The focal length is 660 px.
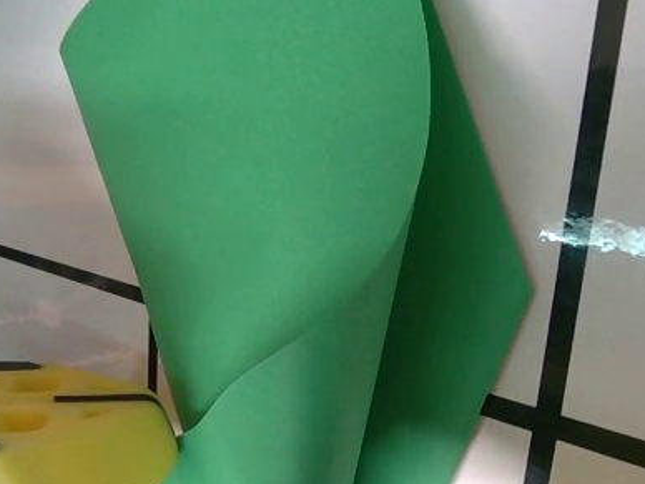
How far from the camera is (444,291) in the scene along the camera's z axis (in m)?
0.108

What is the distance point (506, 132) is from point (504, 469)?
0.176 ft

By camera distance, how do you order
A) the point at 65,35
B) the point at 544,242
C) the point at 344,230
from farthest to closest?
1. the point at 65,35
2. the point at 344,230
3. the point at 544,242

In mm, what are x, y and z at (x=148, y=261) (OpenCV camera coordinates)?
(-41, 5, 158)

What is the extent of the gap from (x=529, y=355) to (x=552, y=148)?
3.1 centimetres

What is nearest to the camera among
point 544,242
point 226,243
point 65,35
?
point 544,242

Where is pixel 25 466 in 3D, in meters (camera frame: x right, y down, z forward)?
(-0.053, 0.040, 0.115)

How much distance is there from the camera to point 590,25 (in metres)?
0.093

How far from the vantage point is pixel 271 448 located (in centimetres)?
12.2

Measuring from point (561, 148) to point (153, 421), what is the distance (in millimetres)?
99

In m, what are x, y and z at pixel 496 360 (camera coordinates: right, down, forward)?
(0.028, 0.019, 0.103)

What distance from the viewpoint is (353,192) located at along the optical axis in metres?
0.117

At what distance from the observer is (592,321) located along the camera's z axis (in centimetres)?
9.4

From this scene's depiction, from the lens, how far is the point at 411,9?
0.109 metres

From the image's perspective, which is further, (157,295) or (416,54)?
(157,295)

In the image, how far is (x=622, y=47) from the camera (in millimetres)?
91

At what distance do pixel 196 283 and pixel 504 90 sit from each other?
77mm

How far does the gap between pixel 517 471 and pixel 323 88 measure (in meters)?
0.073

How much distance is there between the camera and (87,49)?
16.9 cm

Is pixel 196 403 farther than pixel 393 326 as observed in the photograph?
Yes

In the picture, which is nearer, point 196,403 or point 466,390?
point 466,390

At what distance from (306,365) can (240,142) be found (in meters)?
0.047

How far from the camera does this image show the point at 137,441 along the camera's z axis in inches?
5.33
